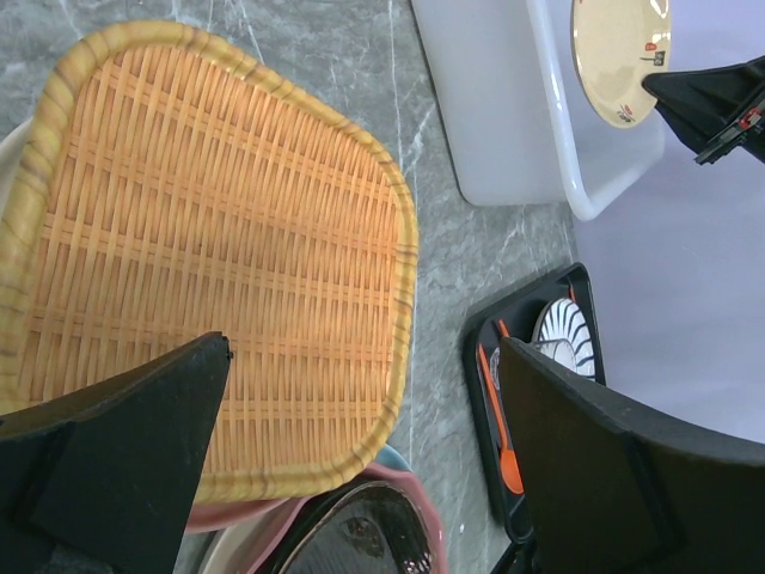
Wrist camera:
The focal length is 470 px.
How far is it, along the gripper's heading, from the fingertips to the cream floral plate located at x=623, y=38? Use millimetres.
359 mm
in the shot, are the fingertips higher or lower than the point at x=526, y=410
Higher
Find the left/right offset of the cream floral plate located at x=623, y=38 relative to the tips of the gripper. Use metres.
Right by 0.218 m
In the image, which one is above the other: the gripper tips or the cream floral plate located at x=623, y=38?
The cream floral plate located at x=623, y=38
